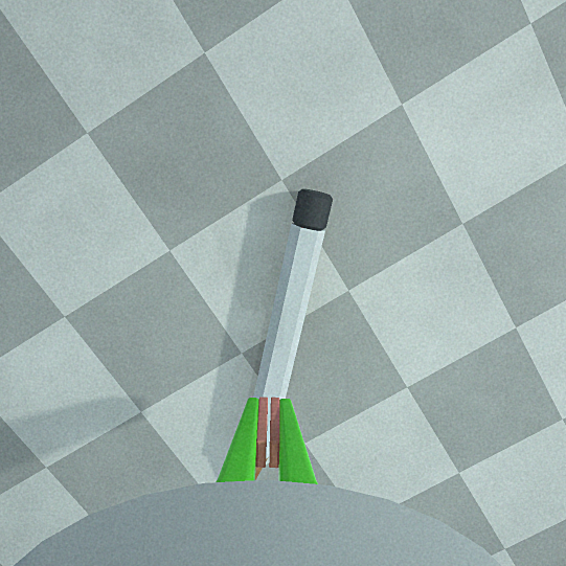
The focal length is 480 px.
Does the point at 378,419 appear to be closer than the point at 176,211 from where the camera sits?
No

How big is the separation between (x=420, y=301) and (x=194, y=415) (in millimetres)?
83

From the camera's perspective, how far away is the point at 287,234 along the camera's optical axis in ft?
0.479

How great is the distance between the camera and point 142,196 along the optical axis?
14.2 centimetres

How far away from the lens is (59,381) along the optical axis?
158 millimetres

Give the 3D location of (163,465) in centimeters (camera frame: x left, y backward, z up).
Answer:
(4.1, -16.7, -6.3)

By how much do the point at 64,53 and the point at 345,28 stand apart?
0.076m

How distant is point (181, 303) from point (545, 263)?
0.376 feet

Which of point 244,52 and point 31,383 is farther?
point 31,383

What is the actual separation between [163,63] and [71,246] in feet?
0.195

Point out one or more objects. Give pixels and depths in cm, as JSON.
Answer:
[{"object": "pencil", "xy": [292, 297], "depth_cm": 14.2}]

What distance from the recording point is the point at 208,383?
15.9cm

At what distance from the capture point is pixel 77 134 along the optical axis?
5.38 inches

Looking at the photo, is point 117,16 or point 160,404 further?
point 160,404

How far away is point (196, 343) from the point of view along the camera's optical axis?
0.155 meters

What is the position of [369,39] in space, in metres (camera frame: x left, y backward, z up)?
(-0.024, -0.132, 0.067)

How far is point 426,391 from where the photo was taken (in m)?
0.162

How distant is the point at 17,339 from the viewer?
0.153m
